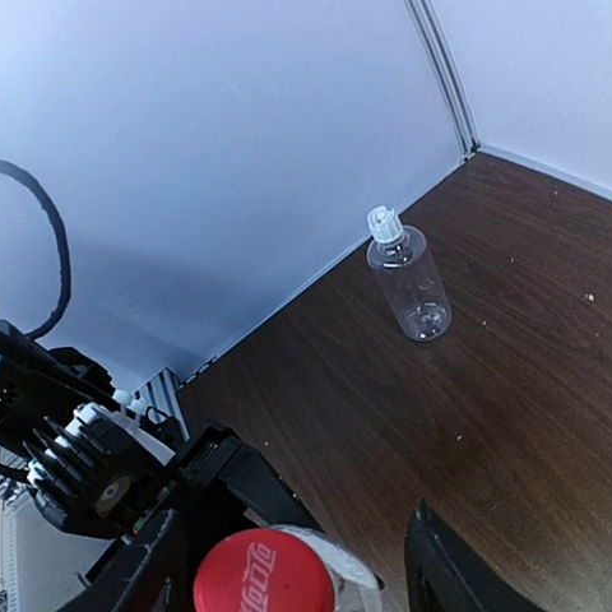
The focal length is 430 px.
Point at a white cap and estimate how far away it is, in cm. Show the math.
Position in the image: (385, 226)
Endpoints: (375, 208), (392, 241)
Apparent size = sqrt((392 - 375)^2 + (241 - 208)^2) = 37 px
True size: about 3.8 cm
Depth = focal length * true size / apparent size = 430 * 3.8 / 37 = 44.2 cm
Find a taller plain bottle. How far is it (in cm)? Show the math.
Position in the image: (399, 258)
Endpoints: (379, 286), (431, 260)
Apparent size = sqrt((431 - 379)^2 + (286 - 260)^2) = 58 px
True size: about 6.5 cm
Depth = focal length * true size / apparent size = 430 * 6.5 / 58 = 48.2 cm
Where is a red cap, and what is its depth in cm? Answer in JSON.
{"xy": [260, 570], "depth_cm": 7.8}
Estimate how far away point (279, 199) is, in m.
0.68
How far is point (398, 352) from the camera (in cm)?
53.7
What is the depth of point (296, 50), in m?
0.57
